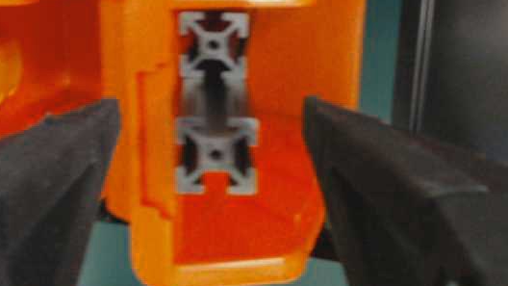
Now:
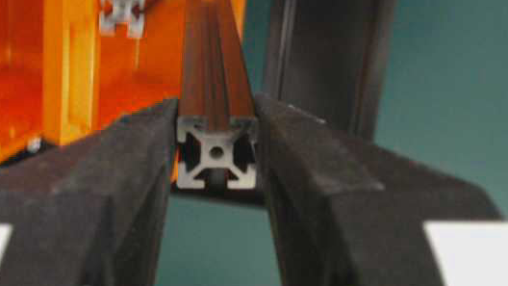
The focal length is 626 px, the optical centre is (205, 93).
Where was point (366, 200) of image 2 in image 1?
on the gripper
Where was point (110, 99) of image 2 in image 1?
hidden
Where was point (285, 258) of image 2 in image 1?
on the gripper
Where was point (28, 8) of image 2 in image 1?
[88, 26]
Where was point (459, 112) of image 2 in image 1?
out of view
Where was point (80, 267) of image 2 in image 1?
on the gripper
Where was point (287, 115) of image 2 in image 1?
on the gripper
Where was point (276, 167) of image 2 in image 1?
on the gripper
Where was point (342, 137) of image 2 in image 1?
on the gripper
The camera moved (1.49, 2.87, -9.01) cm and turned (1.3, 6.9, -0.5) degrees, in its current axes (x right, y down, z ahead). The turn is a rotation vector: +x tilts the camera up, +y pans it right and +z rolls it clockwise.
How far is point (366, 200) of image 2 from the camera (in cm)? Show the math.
Same point in image 1: it moves with the camera, so can't triangulate
Estimated depth: about 8.5 cm
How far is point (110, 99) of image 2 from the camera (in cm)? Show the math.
Same point in image 1: hidden, so can't triangulate
Estimated depth: about 39.0 cm
